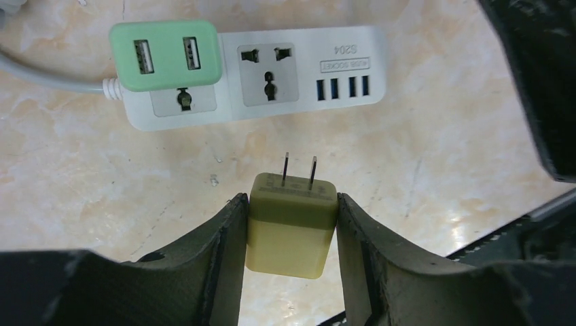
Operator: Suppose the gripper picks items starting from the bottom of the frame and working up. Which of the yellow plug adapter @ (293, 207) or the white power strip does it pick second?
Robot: the white power strip
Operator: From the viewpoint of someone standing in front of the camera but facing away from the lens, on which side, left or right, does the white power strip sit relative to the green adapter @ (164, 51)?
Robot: right
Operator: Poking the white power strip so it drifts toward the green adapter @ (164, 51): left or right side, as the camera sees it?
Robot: right
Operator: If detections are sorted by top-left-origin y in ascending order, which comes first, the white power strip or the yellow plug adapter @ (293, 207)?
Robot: the white power strip
